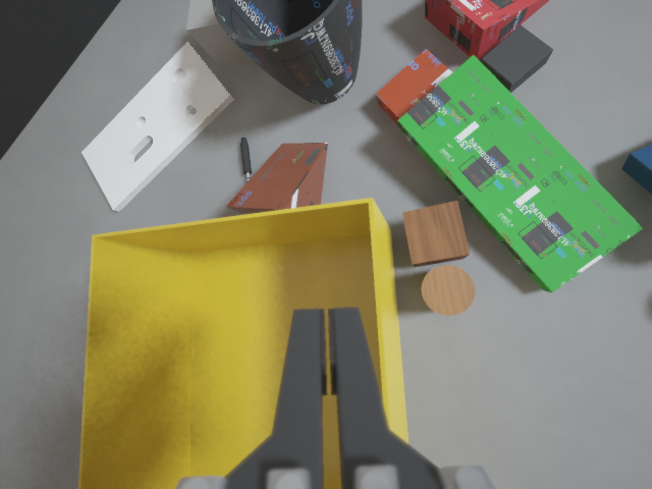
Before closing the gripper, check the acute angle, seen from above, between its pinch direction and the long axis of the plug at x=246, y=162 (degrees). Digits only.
83
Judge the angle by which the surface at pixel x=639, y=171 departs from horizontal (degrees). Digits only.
90
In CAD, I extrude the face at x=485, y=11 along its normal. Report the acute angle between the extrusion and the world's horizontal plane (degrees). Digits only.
67
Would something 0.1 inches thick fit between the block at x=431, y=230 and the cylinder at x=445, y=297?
Yes.
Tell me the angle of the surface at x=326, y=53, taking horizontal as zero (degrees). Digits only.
83
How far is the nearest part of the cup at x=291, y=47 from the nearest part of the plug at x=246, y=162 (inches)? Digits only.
2.5
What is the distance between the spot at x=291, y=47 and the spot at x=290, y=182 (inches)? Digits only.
3.4
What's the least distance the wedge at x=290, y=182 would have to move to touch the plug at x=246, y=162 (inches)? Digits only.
1.0
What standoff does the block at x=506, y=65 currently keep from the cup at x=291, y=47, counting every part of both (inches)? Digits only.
3.6
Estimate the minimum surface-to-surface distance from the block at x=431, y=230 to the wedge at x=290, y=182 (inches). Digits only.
2.9
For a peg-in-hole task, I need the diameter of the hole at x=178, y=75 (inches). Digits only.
0.7
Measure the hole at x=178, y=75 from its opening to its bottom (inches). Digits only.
0.2
